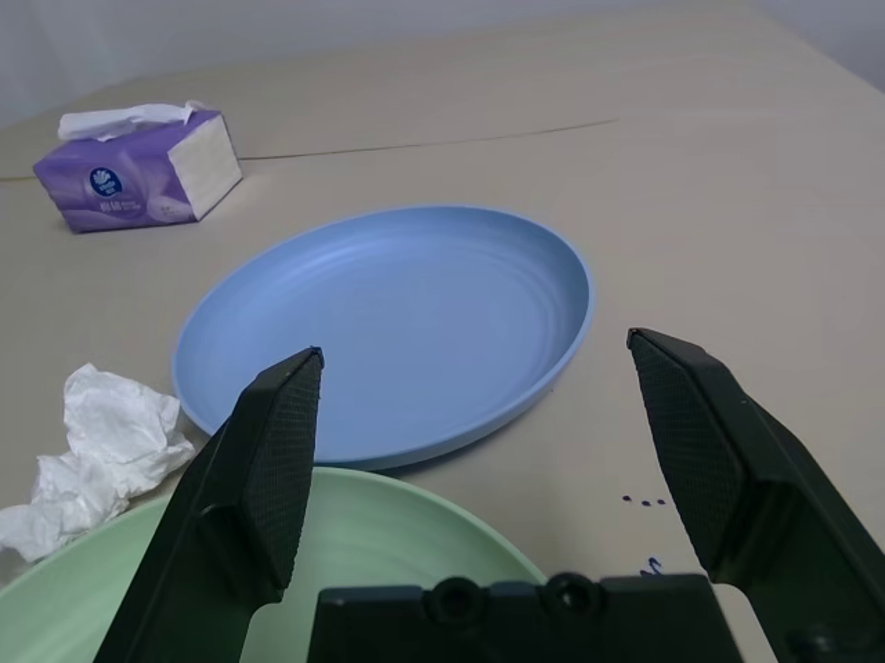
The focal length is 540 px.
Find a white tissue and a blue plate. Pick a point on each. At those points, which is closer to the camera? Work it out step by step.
White tissue: pixel (103, 125), depth: about 43.3 cm
Blue plate: pixel (444, 314), depth: about 27.1 cm
Comparison: 27.1 < 43.3
Answer: blue plate
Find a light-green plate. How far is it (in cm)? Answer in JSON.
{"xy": [376, 531], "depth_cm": 17.7}
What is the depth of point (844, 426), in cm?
18.9
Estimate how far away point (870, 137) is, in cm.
36.0
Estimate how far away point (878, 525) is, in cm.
16.0
